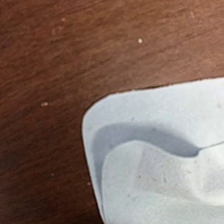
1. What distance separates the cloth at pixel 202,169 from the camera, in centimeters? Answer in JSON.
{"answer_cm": 9}
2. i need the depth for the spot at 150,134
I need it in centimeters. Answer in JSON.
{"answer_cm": 8}
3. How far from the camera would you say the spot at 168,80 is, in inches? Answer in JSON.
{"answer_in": 3}
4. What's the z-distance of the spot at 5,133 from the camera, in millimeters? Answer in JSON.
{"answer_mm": 72}
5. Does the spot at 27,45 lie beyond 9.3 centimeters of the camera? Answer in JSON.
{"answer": false}
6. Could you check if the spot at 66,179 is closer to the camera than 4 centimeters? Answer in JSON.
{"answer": false}
